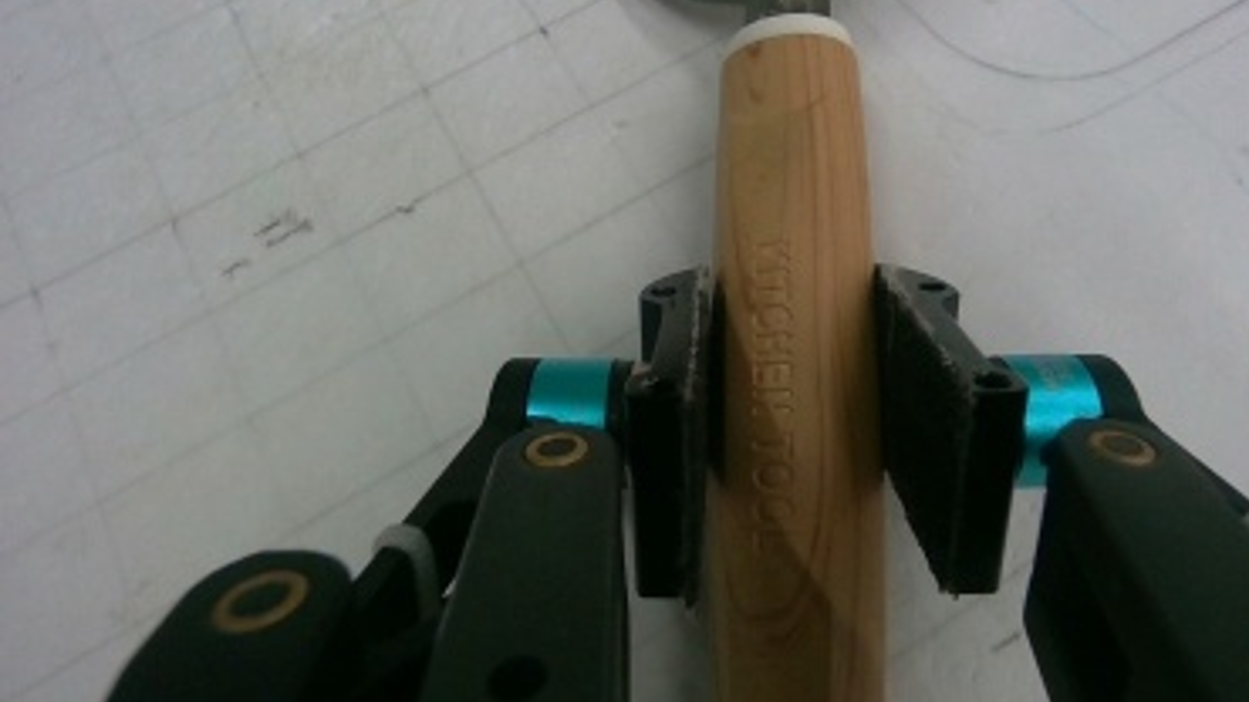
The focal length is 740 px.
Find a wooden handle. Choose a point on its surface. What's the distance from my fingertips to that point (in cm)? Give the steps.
Where the fingertips would meet: pixel (773, 358), depth ≈ 11.2 cm
Wooden handle: pixel (798, 507), depth ≈ 8.0 cm
Ahead = object depth - fingertip depth = 8.0 - 11.2 = -3.2 cm
Right of the fingertips ≈ 0.0 cm
Down from the fingertips ≈ 1.4 cm
Total distance = √(ahead² + right² + down²) = √((-3.2)² + 0.0² + 1.4²) = 3.5 cm
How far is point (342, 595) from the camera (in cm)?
5.3
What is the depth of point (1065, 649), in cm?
6.5
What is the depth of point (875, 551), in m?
0.081
